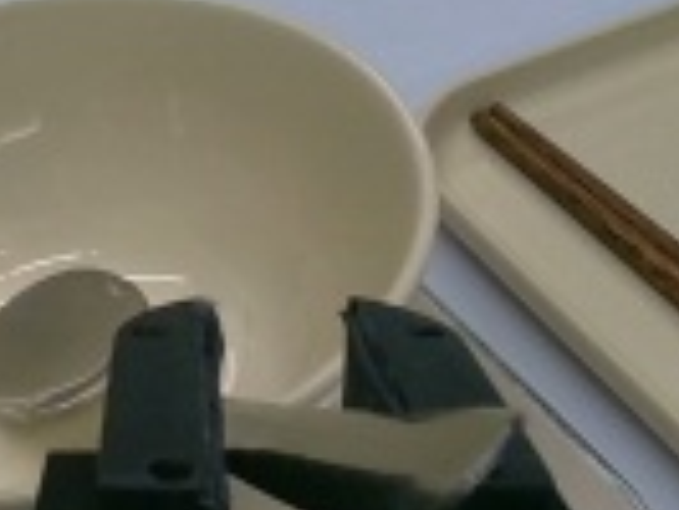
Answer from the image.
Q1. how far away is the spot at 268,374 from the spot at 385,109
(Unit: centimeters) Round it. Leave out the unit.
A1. 5

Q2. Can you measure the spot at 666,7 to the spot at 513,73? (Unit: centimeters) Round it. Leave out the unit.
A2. 5

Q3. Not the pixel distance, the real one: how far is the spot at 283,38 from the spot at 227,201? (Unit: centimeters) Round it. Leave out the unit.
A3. 3

